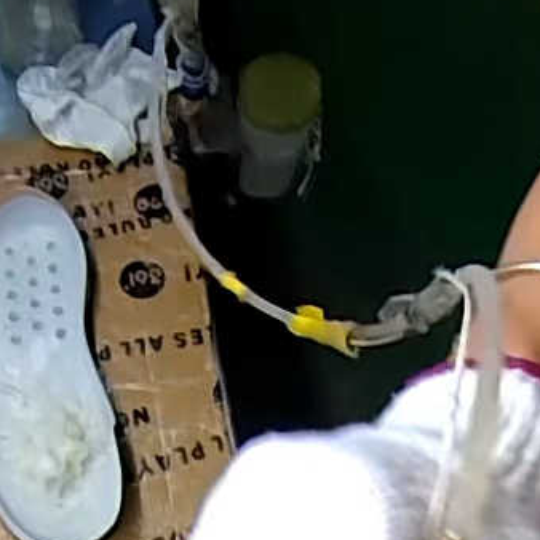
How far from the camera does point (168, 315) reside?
0.661 m

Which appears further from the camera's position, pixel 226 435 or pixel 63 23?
pixel 63 23

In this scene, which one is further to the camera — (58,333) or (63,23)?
(63,23)

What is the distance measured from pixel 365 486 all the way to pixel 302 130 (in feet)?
2.096

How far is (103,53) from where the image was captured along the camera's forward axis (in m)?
0.729

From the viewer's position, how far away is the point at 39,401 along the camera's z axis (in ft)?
1.966

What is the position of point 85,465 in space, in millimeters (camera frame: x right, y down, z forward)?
(-120, 127, 573)

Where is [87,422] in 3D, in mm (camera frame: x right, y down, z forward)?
(-122, 102, 591)

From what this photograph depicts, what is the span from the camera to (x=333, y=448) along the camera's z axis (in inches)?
7.83

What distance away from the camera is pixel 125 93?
709 millimetres

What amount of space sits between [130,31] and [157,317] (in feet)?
0.791

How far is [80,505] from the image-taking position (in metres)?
0.565

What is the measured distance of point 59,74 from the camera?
69.6 centimetres

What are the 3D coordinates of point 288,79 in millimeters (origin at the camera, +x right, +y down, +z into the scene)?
(14, -157, 772)

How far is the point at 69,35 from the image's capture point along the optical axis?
29.28 inches

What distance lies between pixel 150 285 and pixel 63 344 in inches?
3.34

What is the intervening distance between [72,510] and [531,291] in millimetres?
369

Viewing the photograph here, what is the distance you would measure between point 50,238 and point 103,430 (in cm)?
15.0

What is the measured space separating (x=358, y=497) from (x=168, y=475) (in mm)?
432

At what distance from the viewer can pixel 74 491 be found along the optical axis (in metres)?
0.570
